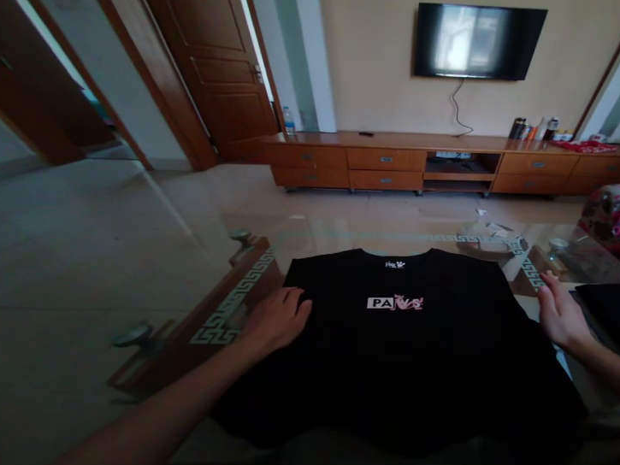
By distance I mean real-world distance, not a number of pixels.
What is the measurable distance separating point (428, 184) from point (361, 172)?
1.414ft

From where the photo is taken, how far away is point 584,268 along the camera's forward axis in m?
0.76

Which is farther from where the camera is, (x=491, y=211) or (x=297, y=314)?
(x=491, y=211)

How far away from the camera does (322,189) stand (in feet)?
6.09

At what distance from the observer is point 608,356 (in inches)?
9.50

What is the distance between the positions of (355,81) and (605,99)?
4.922ft

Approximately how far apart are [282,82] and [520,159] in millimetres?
1496

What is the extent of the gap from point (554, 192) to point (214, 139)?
8.024 feet

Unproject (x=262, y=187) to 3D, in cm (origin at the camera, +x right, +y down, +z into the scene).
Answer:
(-29.9, -41.7, 205.5)

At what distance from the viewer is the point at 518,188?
1332 millimetres

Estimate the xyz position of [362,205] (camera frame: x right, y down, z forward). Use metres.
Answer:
(0.347, -0.247, 1.801)

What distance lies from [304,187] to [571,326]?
5.683 ft

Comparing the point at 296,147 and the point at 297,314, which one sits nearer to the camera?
the point at 297,314

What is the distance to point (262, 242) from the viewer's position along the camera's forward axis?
933 mm

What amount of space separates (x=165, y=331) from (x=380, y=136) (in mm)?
1643

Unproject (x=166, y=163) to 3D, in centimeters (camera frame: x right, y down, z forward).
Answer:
(-93.7, -65.1, 229.3)

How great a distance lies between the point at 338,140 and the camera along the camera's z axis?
1.79 metres

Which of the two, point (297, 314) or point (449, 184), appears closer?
point (297, 314)

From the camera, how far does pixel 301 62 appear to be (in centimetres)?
151.5

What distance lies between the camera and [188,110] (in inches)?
81.75

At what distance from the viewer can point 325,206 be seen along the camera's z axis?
200.7cm
